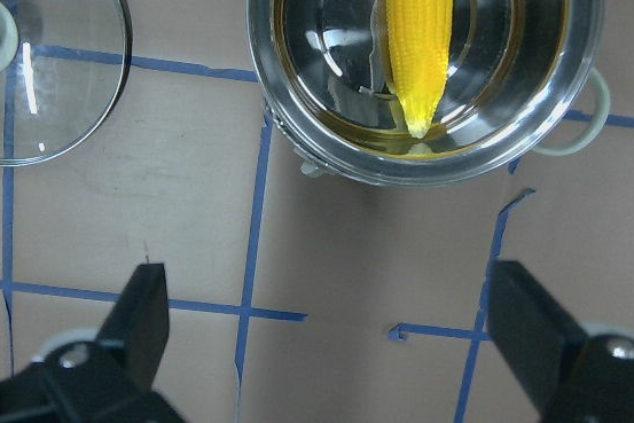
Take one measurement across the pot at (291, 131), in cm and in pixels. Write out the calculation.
True size: about 23.1 cm
Opposite edges: (248, 29), (600, 29)
Apparent size = 600 - 248 = 352 px
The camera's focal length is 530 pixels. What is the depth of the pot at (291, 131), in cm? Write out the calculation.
Depth = focal length * true size / apparent size = 530 * 23.1 / 352 = 34.8 cm
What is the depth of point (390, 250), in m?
0.503
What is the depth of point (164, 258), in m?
0.504
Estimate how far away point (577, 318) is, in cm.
51.0
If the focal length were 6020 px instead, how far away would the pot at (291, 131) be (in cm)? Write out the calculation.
Depth = focal length * true size / apparent size = 6020 * 23.1 / 352 = 395.1 cm
